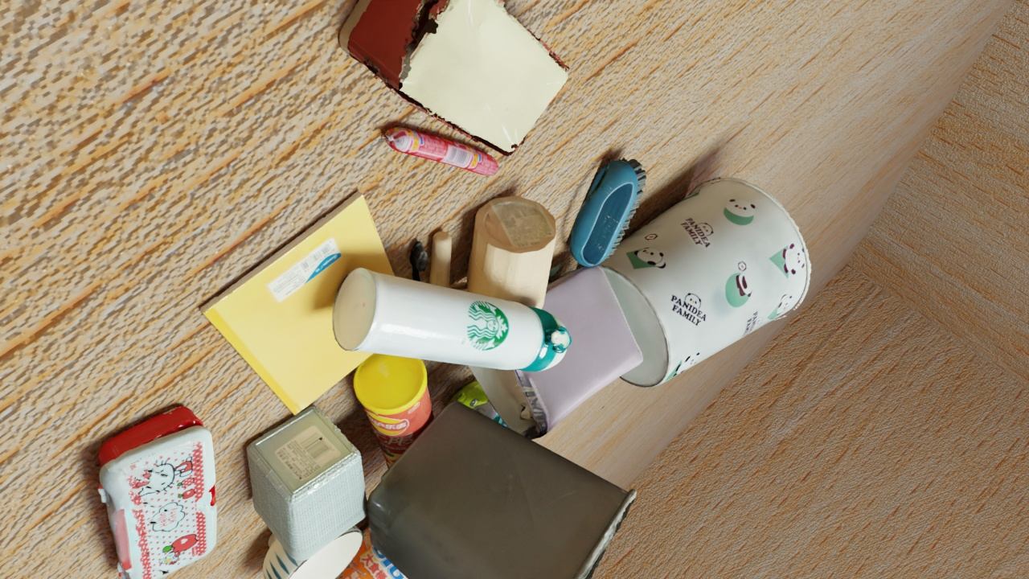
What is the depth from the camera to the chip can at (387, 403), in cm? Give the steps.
Edge pixels: (391, 356), (391, 464)
Physical size across the line of sight: about 11.8 cm
Size in the image = 464 - 356 = 108 px
Focal length: about 740 px
Distance from the camera = focal length * physical size / size in the image = 740 * 11.8 / 108 = 80.9 cm
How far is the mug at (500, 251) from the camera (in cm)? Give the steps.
Edge pixels: (430, 251), (554, 251)
Physical size across the line of sight: about 12.1 cm
Size in the image = 554 - 430 = 124 px
Distance from the camera = focal length * physical size / size in the image = 740 * 12.1 / 124 = 72.2 cm
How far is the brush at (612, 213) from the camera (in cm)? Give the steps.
Edge pixels: (631, 160), (582, 266)
Physical size across the line of sight: about 13.6 cm
Size in the image = sqrt((631 - 582)^2 + (266 - 160)^2) = 117 px
Distance from the camera = focal length * physical size / size in the image = 740 * 13.6 / 117 = 86.0 cm
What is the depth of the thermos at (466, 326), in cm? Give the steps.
Edge pixels: (333, 306), (571, 338)
Physical size across the line of sight: about 21.1 cm
Size in the image = sqrt((571 - 333)^2 + (338 - 306)^2) = 240 px
Distance from the camera = focal length * physical size / size in the image = 740 * 21.1 / 240 = 65.1 cm
